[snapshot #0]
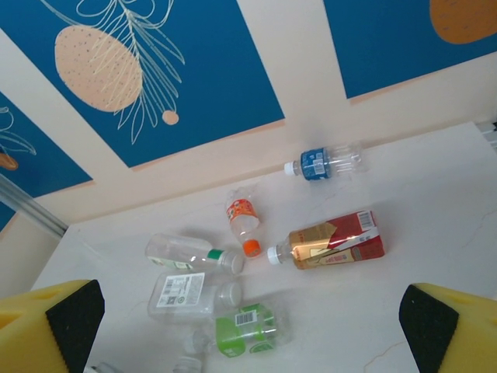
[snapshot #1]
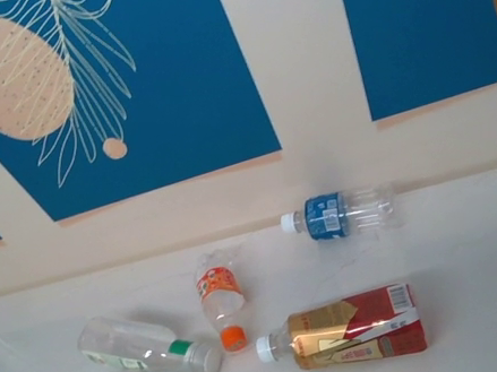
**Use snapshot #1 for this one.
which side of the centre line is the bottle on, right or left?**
left

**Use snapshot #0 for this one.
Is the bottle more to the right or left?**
left

